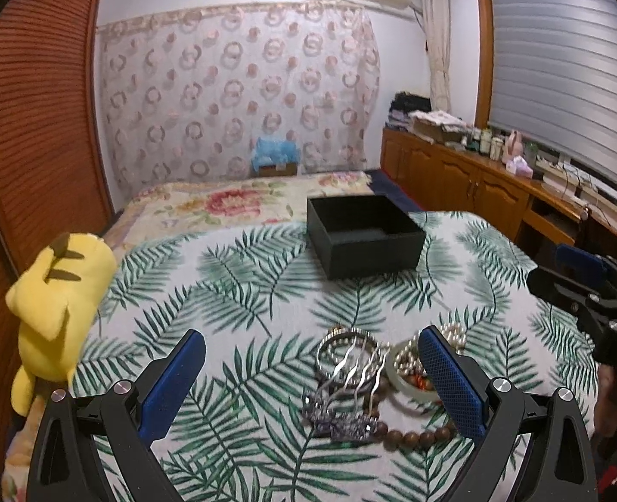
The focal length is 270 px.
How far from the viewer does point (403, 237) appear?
302 mm

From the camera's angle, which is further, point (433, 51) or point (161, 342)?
point (433, 51)

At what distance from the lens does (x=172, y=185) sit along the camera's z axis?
1.31 metres

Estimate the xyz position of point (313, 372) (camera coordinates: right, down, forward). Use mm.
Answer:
(4, 107, 218)

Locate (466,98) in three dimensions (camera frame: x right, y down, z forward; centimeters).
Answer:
(126.5, -123.8, 158.5)

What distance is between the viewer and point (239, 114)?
1.85 m

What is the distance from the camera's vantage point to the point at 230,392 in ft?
0.64

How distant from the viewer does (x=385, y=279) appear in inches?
12.81

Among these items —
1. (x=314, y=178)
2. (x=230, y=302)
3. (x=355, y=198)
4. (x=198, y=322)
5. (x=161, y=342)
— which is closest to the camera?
(x=161, y=342)

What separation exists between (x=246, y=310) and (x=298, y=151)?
2.05 m

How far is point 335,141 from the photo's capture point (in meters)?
2.13

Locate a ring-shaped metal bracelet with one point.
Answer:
(343, 342)

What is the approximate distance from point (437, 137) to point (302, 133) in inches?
42.50

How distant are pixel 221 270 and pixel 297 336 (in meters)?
0.14

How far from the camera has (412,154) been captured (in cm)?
186.8

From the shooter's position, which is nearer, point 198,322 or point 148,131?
point 198,322

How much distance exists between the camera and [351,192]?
53.14 inches

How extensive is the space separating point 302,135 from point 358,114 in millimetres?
520
